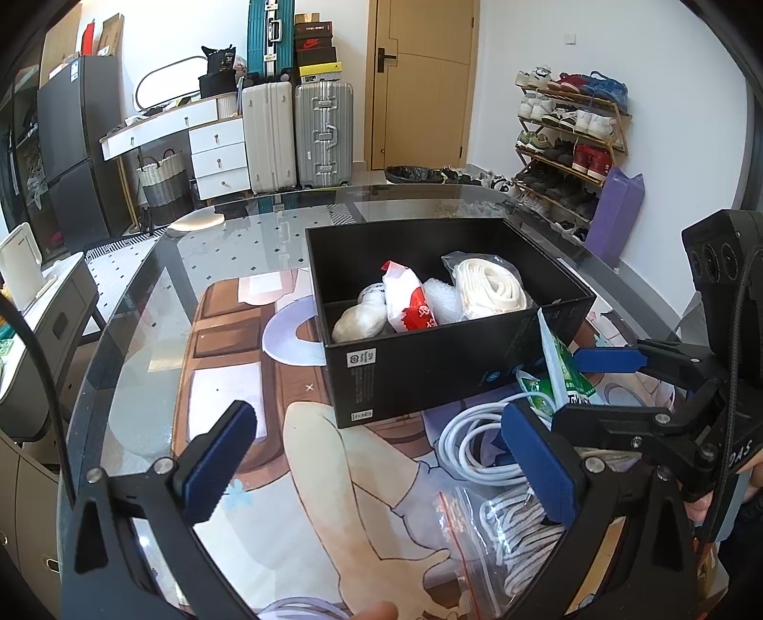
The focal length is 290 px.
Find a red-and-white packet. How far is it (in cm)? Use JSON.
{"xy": [406, 298], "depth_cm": 18.2}
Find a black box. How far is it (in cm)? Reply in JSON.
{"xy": [420, 372], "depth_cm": 14.8}
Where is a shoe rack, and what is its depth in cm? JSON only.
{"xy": [568, 143], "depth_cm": 117.1}
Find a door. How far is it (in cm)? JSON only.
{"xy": [425, 81], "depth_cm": 175.1}
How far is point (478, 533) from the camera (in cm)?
11.7
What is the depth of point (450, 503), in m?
0.134
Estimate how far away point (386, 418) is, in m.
0.173
